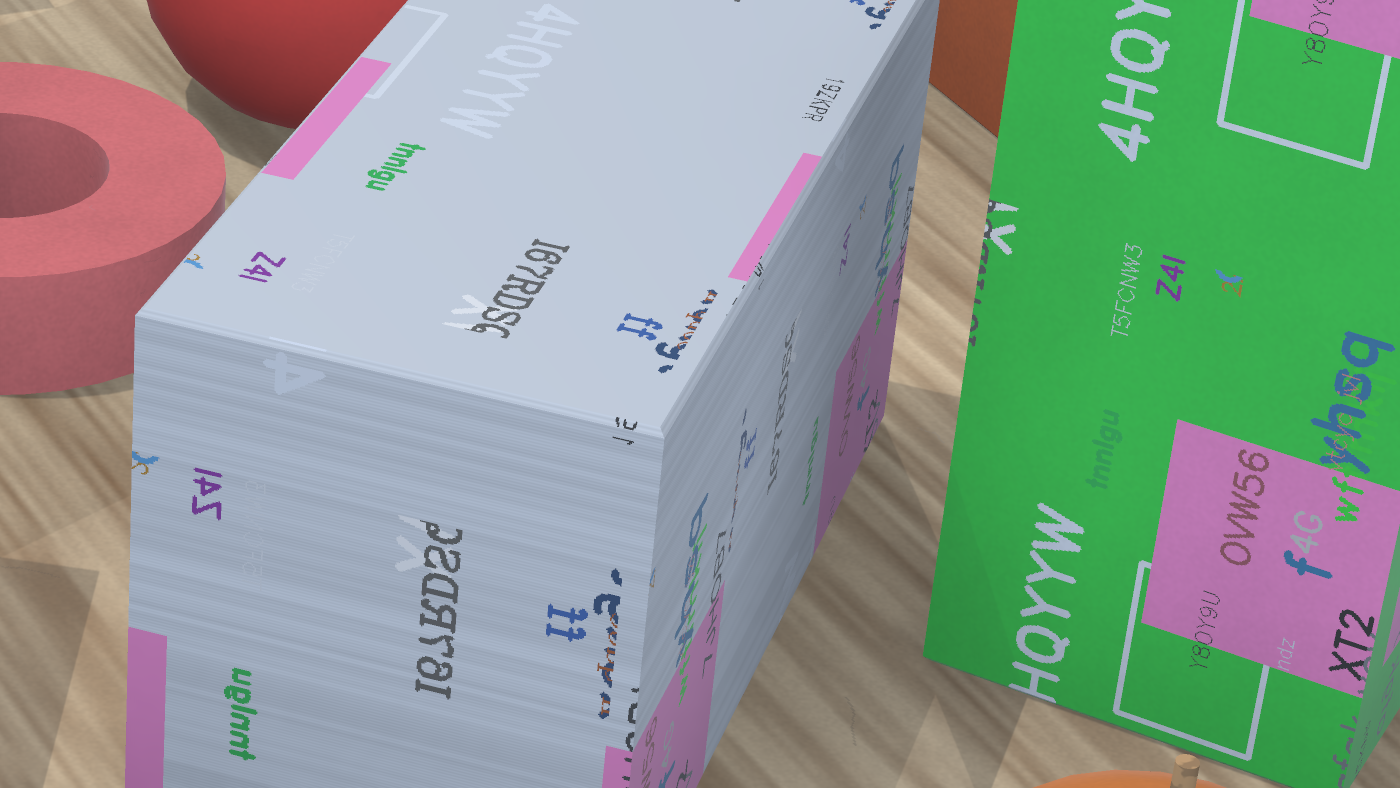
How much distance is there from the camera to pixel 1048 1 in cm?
47.8

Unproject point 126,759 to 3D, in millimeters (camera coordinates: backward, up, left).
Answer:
(-478, -43, 68)

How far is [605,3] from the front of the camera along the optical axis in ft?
1.716

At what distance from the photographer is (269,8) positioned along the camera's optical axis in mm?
608

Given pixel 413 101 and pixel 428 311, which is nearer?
pixel 428 311

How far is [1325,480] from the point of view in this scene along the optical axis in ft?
1.608

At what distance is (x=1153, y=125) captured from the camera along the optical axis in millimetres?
479

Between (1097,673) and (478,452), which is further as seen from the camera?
(1097,673)

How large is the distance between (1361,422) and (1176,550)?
3.2cm

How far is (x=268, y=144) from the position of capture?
25.03 inches

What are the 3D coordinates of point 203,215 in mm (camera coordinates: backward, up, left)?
(-575, 25, 71)

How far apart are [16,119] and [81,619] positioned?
0.346ft

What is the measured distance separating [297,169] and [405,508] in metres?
0.051

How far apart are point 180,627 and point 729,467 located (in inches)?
2.62

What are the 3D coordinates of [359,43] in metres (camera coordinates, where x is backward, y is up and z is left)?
(-0.610, 0.053, 0.052)

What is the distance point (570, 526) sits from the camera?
0.444m

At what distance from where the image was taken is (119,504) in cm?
54.4

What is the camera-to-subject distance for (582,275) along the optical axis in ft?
1.514

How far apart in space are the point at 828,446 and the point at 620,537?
0.101 metres
